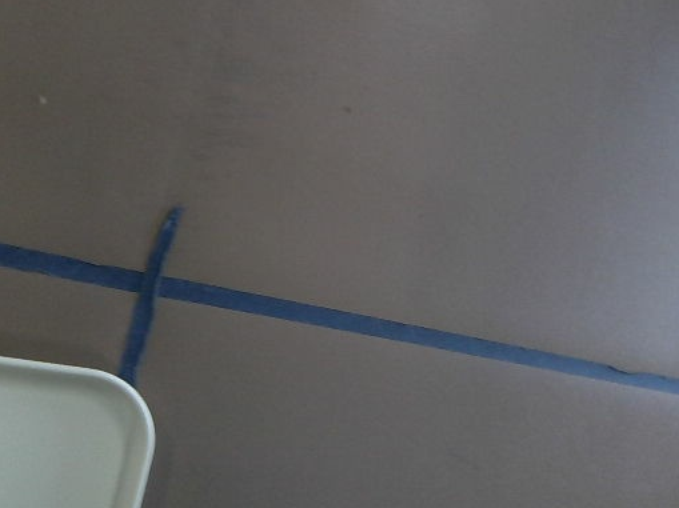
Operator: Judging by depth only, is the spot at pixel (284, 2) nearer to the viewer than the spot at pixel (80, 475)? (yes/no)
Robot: no
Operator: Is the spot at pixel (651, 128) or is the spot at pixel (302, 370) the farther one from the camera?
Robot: the spot at pixel (651, 128)
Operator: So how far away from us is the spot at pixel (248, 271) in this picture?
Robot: 30.9 cm
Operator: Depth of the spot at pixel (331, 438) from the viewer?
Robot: 32.5 cm
